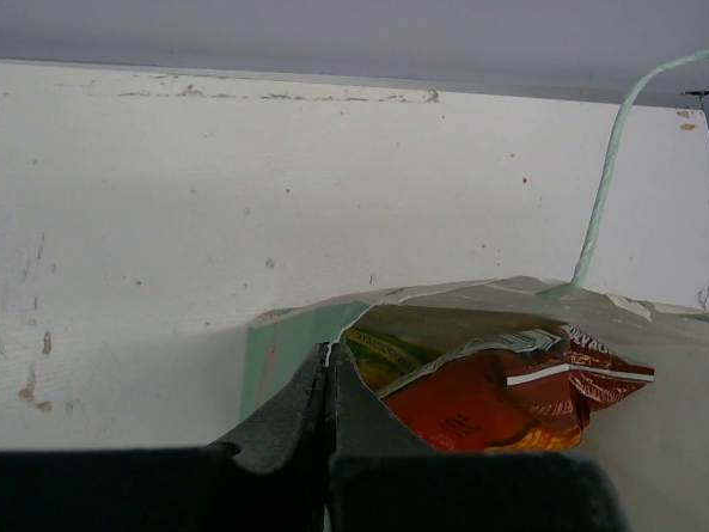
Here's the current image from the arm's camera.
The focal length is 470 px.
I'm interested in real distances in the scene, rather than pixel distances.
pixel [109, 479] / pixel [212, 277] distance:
0.338 m
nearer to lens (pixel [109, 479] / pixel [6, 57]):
pixel [109, 479]
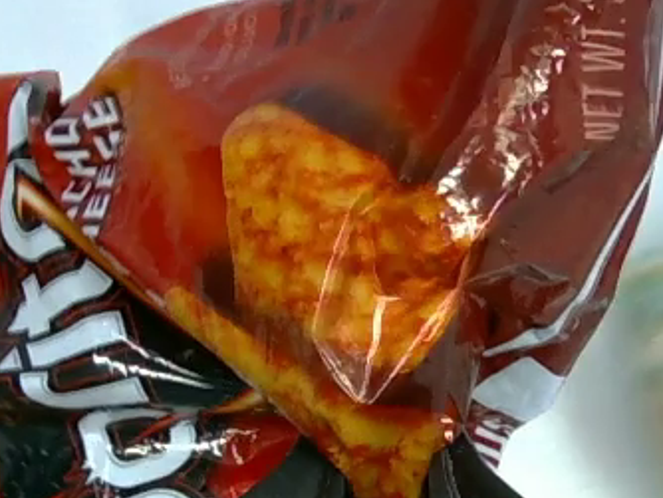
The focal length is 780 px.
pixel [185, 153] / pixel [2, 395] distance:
0.061 m
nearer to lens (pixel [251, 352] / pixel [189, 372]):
pixel [251, 352]
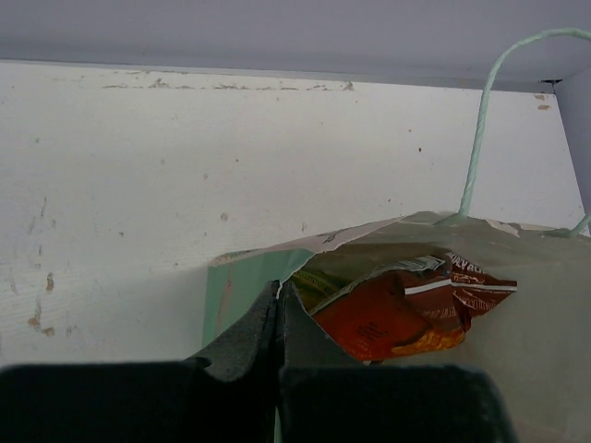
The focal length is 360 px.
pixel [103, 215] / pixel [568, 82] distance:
0.805 m
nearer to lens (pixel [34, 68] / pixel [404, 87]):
pixel [34, 68]
